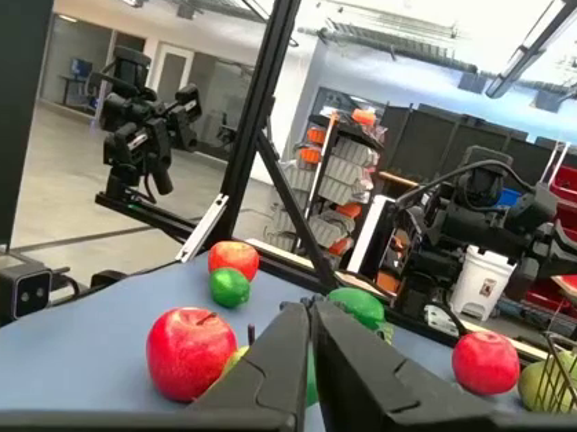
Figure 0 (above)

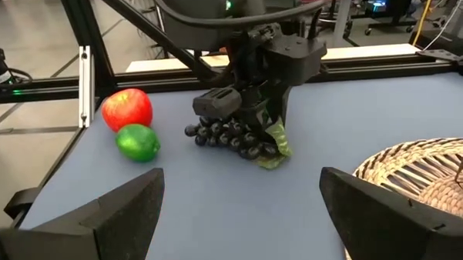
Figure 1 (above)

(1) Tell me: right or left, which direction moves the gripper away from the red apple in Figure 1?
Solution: Right
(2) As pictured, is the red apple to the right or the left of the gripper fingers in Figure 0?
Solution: Left
